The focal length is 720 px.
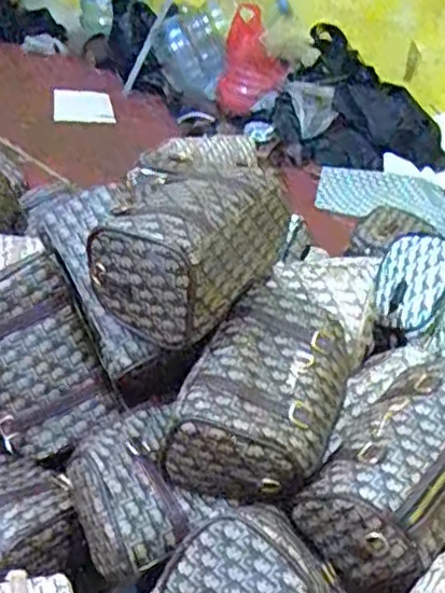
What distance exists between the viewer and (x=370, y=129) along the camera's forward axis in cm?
232.3

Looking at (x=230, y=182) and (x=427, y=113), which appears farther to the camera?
(x=427, y=113)

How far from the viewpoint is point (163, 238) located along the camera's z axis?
67.5 cm

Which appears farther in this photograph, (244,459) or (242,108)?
(242,108)

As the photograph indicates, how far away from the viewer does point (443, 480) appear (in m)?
0.644

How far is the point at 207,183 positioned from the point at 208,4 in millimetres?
2186

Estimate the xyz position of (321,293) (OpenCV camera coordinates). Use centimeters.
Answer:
(12.1, -0.3, 87.2)

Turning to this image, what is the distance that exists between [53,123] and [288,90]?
79.9 centimetres

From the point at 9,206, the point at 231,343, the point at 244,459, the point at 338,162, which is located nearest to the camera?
the point at 244,459

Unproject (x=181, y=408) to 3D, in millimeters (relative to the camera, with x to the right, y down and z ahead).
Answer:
(-39, 106, 674)

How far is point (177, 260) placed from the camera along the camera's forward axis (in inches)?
26.56

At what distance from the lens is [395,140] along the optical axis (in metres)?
2.325

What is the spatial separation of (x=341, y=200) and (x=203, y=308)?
1353mm

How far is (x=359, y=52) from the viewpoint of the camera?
98.13 inches

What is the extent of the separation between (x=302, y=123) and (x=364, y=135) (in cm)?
20.2

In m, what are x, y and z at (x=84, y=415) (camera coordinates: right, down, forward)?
(-0.157, 0.136, 0.808)

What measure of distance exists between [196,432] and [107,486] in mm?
108

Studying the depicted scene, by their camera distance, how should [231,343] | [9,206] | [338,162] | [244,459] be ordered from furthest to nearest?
[338,162], [9,206], [231,343], [244,459]

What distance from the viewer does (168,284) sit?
686 millimetres

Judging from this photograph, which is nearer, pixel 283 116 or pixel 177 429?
pixel 177 429

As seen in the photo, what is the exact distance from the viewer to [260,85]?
238.3 centimetres

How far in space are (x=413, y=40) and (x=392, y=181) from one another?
52.3 centimetres

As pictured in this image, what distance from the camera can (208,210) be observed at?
722mm
